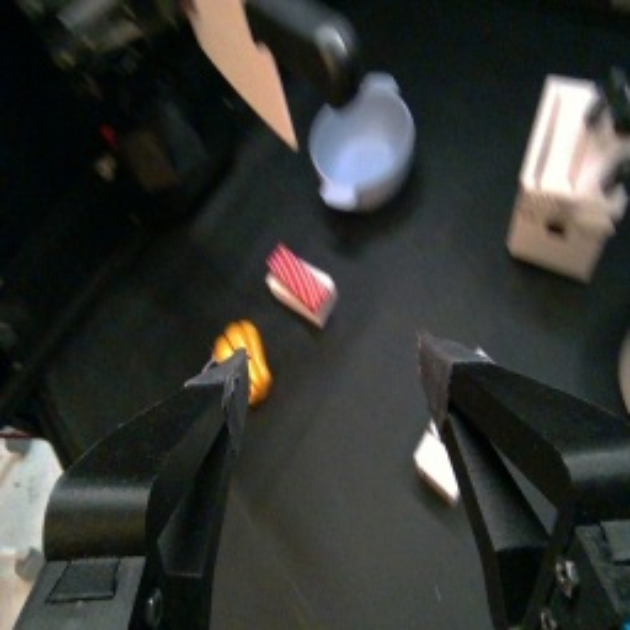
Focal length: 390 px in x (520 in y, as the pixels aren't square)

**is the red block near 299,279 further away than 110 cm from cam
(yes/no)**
no

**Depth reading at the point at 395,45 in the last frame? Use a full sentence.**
The point at 395,45 in the last frame lies at roughly 59.3 cm from the camera.

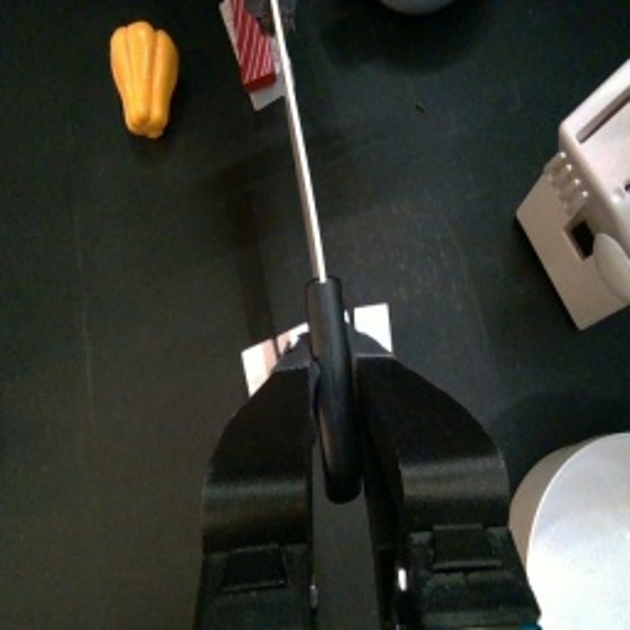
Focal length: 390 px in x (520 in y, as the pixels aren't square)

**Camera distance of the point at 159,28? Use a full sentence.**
Looking through the camera, the point at 159,28 is about 36.6 cm away.

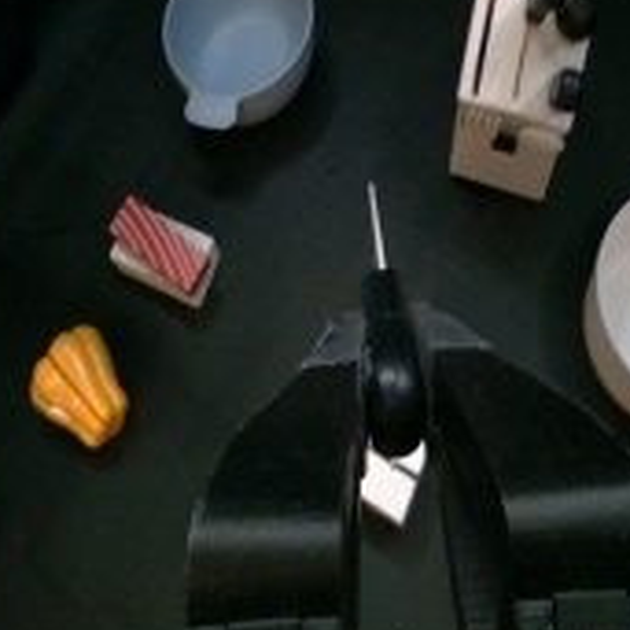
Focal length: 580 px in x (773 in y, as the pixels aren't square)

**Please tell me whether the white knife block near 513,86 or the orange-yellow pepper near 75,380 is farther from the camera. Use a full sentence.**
Checking the white knife block near 513,86 against the orange-yellow pepper near 75,380, the farther from the camera turns out to be the orange-yellow pepper.

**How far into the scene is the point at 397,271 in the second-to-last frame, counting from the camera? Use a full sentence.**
The point at 397,271 in the second-to-last frame is at a depth of 28.9 cm.

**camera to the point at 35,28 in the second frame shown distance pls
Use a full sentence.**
In camera coordinates, the point at 35,28 in the second frame shown has a depth of 38.6 cm.

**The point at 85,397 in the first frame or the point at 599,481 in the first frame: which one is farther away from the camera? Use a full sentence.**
From the camera's viewpoint, the farther of the point at 85,397 in the first frame and the point at 599,481 in the first frame is the point at 85,397 in the first frame.

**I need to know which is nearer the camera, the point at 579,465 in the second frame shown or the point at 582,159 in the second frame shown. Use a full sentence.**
Checking the point at 579,465 in the second frame shown against the point at 582,159 in the second frame shown, the one with less depth is the point at 582,159 in the second frame shown.

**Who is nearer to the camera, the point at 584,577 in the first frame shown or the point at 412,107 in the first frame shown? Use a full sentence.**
Looking at the point at 584,577 in the first frame shown and the point at 412,107 in the first frame shown, the camera sits closer to the point at 584,577 in the first frame shown.

